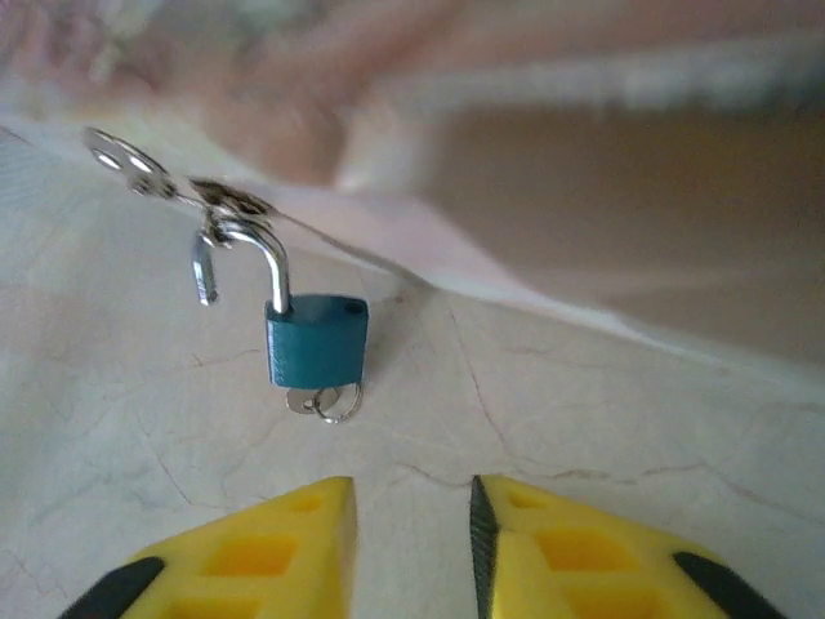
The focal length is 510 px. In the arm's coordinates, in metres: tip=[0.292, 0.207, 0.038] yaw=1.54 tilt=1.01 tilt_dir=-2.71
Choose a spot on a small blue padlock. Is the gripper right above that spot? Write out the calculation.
Small blue padlock: at (316, 342)
Going straight down, the gripper lands at: (482, 505)
Gap right in the picture ≈ -0.028 m
Gap up in the picture ≈ 0.037 m
Picture right, in the arm's axes = (cos(yaw), sin(yaw)) = (cos(1.54), sin(1.54)) = (0.031, 1.000)
Picture up, in the arm's axes = (-sin(yaw), cos(yaw)) = (-1.000, 0.031)
Move = gap right × picture right + gap up × picture up = -0.028 × (0.031, 1.000) + 0.037 × (-1.000, 0.031) = (-0.038, -0.027) m
Target = tip + move = (0.292, 0.207) + (-0.038, -0.027) = (0.254, 0.180) m
Length of the move = √((-0.038)² + (-0.027)²) = 0.047 m
Lined up (within 0.02 m)? 0.047 ≥ 0.02, so no
